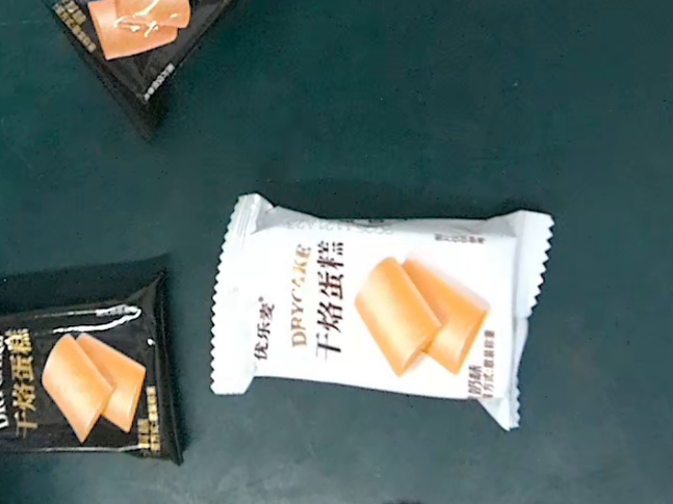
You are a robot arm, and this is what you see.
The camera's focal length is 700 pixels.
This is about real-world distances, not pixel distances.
The segment joining pixel 640,94 and pixel 283,298 has a length of 11.1 cm.
The photo places pixel 243,368 at a depth of 21.4 cm.
From where the picture was taken, pixel 310,54 is about 21.9 cm away.
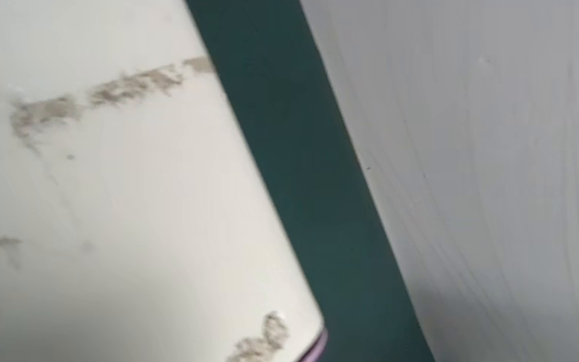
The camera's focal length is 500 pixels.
The segment joining pixel 532,123 and pixel 30,93 has a length of 52.2 cm.
The photo places pixel 532,123 at a depth of 52.9 cm.
From where the picture was taken, pixel 534,286 is about 56.3 cm away.
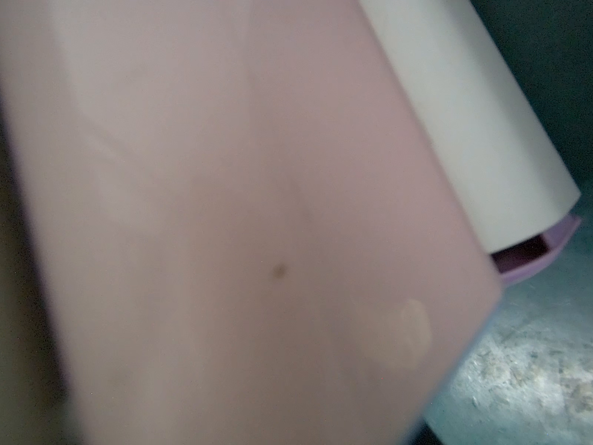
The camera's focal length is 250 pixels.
The segment joining pixel 357,368 and pixel 591,320 has a length of 10.5 cm.
The photo places pixel 483,427 at a depth of 14.3 cm.
From where the picture was taken, pixel 569,404 is about 10.8 cm away.
